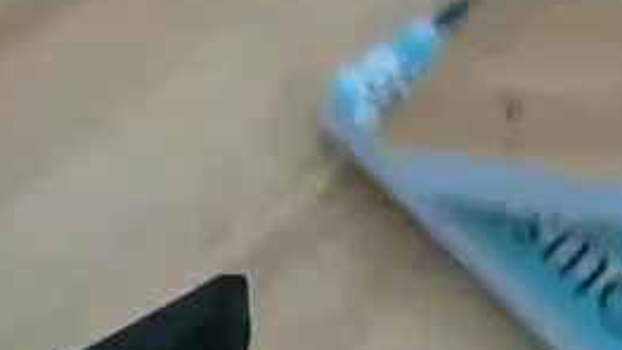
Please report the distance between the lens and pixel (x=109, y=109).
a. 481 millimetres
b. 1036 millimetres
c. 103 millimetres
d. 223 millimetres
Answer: d.
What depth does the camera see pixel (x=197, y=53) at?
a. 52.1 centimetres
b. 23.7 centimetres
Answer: b.
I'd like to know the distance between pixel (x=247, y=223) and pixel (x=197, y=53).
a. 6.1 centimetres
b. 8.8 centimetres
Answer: a.
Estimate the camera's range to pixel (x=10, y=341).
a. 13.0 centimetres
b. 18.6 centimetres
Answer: b.
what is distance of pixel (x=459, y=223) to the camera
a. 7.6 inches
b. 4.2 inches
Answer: a.
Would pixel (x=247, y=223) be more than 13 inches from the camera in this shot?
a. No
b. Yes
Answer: a.
